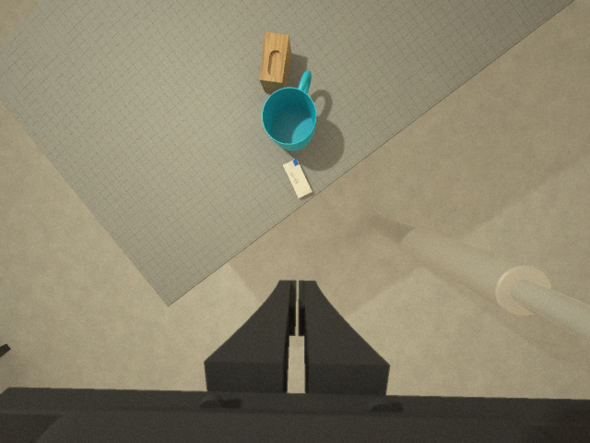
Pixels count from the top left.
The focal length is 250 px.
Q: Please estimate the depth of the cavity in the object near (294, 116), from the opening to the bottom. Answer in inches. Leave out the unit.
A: 3
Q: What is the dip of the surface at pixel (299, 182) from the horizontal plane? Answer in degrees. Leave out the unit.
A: 0
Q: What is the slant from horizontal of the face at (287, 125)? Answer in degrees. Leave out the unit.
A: 0
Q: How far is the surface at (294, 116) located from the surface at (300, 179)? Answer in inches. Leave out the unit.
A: 4
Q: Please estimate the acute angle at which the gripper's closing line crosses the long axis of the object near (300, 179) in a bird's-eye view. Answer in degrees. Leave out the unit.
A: 64
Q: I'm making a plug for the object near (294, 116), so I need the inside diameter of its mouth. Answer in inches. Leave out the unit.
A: 3
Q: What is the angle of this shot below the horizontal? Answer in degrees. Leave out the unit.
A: 82
